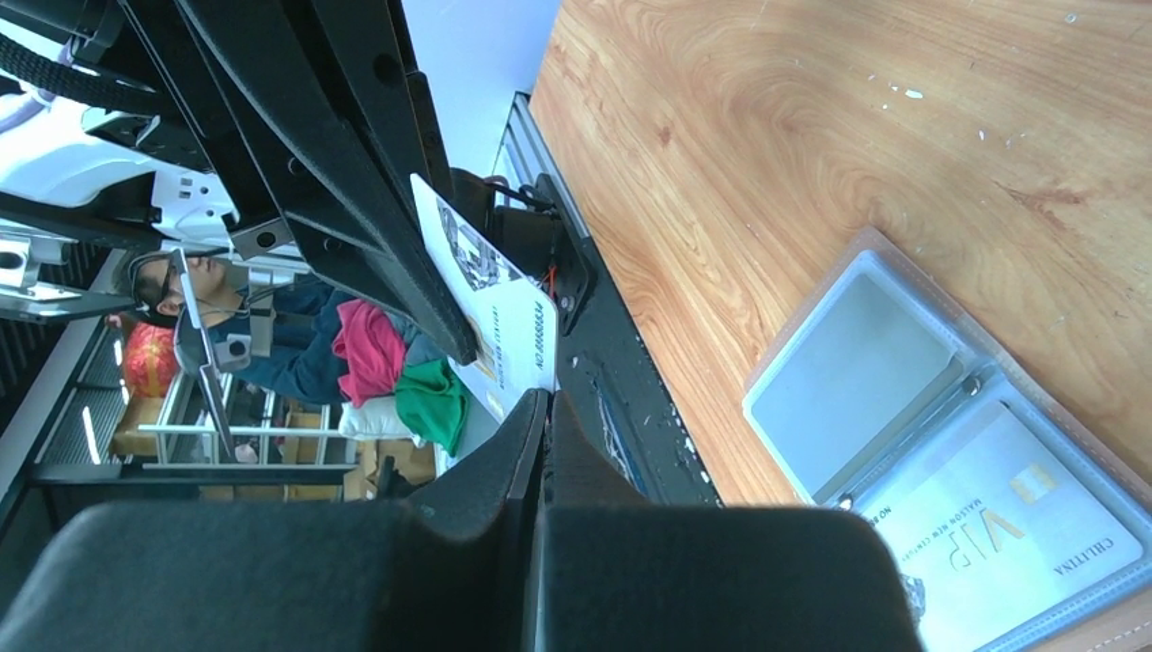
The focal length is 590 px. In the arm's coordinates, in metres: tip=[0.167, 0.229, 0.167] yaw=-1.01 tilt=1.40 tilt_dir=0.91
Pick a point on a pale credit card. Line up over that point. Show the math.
Pale credit card: at (1001, 537)
Spot straight below the gripper: (918, 432)
Offset right in the picture ≈ 0.021 m
Offset up in the picture ≈ -0.034 m
Picture right, in the arm's axes = (cos(yaw), sin(yaw)) = (cos(-1.01), sin(-1.01)) = (0.532, -0.847)
Picture up, in the arm's axes = (-sin(yaw), cos(yaw)) = (0.847, 0.532)
Move = offset right · picture right + offset up · picture up = 0.021 · (0.532, -0.847) + (-0.034) · (0.847, 0.532) = (-0.018, -0.036) m
Goal = tip + move = (0.167, 0.229) + (-0.018, -0.036) = (0.149, 0.193) m
Length of the move = √((-0.018)² + (-0.036)²) = 0.040 m
Lined up before the move (within 0.02 m)? 0.040 ≥ 0.02, so no
